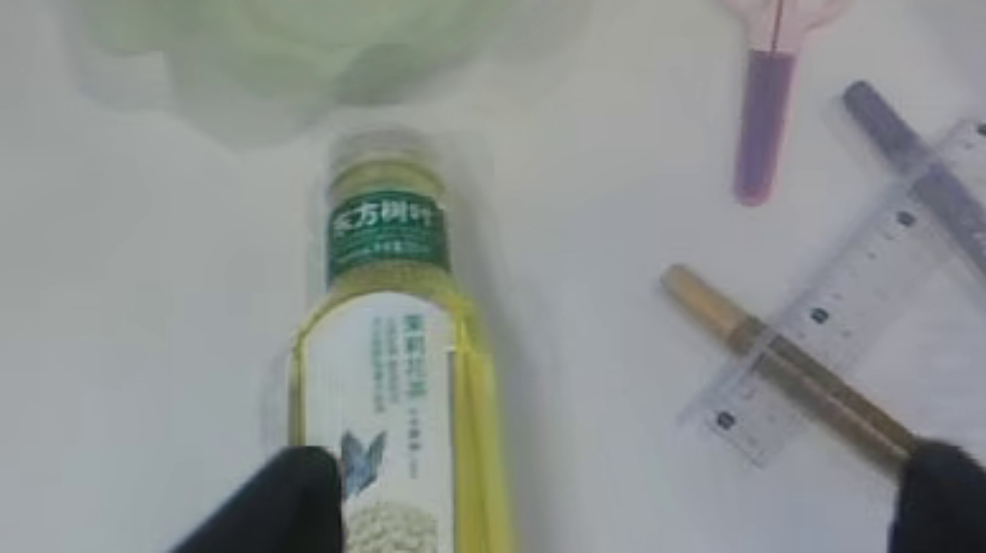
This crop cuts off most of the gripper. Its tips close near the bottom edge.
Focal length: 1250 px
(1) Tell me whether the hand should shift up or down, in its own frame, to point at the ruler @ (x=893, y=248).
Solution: Down.
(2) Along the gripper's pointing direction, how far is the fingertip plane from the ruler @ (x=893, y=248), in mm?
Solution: Approx. 303 mm.
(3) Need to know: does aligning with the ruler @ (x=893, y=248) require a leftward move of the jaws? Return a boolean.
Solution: false
